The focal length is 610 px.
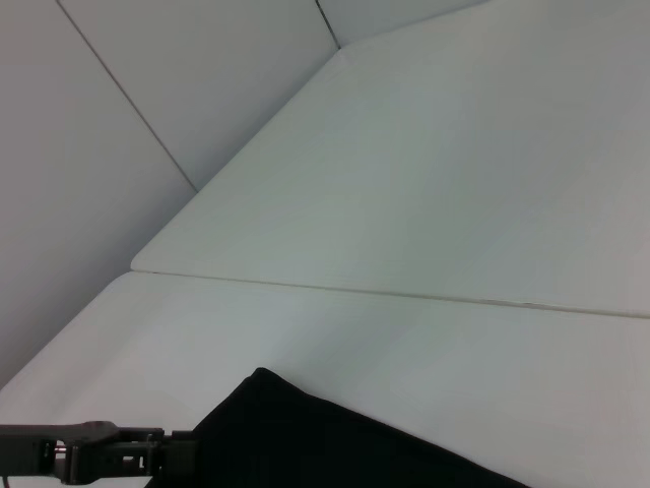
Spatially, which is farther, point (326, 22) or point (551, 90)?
point (326, 22)

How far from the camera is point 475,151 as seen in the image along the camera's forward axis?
619 millimetres

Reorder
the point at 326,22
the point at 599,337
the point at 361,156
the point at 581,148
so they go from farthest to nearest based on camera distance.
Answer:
the point at 326,22
the point at 361,156
the point at 581,148
the point at 599,337

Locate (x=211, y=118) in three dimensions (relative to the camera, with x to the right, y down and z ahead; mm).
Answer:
(-189, -202, 978)

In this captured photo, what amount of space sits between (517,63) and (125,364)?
554 mm

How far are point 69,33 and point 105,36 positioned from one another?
4.8 centimetres

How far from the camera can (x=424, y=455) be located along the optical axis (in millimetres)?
372

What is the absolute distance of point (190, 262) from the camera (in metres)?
0.754

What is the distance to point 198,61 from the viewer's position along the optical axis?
37.39 inches

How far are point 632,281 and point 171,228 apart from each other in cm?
63.6

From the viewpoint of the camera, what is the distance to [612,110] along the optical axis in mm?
558

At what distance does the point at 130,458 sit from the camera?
42.0 cm

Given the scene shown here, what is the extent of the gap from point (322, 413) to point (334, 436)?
0.026 metres

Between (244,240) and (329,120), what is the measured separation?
0.257m

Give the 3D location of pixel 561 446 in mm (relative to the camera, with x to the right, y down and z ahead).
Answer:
(125, 109, 337)

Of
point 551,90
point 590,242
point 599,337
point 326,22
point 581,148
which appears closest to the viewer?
point 599,337

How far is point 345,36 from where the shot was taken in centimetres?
109.5

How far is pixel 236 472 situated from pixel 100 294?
0.458 meters

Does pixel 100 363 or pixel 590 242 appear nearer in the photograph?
pixel 590 242

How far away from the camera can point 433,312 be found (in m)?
0.468

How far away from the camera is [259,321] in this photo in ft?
1.891

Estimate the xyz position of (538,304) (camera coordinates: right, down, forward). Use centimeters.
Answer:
(14.2, 4.0, 42.4)

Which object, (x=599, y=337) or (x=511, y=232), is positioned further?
(x=511, y=232)
